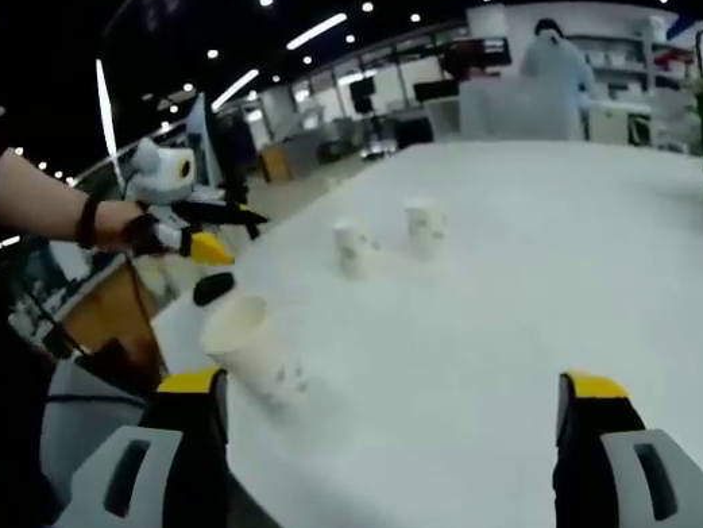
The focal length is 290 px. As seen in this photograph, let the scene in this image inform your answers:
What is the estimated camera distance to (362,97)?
4250mm

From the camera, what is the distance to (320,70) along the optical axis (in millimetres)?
4708

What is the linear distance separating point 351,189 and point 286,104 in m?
5.354

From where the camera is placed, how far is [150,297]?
5.125 feet

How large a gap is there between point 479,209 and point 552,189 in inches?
7.18

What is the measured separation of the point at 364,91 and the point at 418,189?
440.3 cm

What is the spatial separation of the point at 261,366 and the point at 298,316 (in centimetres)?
17.5

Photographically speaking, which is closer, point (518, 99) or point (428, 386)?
point (428, 386)

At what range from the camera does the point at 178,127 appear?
464.6cm

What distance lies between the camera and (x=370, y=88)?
410.2 centimetres

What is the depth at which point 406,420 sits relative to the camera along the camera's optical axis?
214mm

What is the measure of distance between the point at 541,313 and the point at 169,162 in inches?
17.53

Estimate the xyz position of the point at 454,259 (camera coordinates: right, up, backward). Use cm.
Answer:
(14.4, 0.5, -38.5)

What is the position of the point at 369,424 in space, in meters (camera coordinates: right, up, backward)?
(0.011, -0.140, -0.221)

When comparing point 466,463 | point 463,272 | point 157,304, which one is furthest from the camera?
point 157,304

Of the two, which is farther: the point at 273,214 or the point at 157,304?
the point at 273,214

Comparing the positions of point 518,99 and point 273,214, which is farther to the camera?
point 273,214

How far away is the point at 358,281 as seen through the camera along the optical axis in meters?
0.416

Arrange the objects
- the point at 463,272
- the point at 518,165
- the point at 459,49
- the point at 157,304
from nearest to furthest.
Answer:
the point at 463,272, the point at 518,165, the point at 157,304, the point at 459,49

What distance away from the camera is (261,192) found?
17.166 feet

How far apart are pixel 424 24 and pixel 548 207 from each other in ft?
17.553

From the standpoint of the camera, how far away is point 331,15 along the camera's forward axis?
3253mm

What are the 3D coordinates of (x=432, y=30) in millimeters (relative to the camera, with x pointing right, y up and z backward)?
(1294, 4169, -3709)
